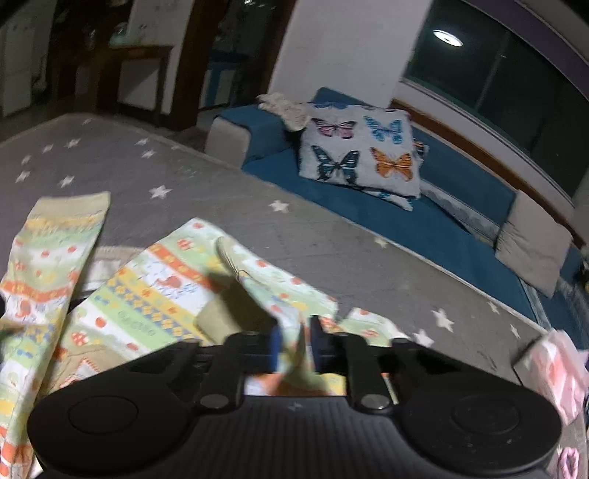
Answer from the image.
[request] Is the separation between pixel 112,299 and the camera under 34 centimetres?
[reply] Yes
[request] Is the separation between pixel 381,37 and the camera under 50 centimetres?
[reply] No
[request] Is the separation between pixel 201,250 and the camera under 48 centimetres?
[reply] Yes
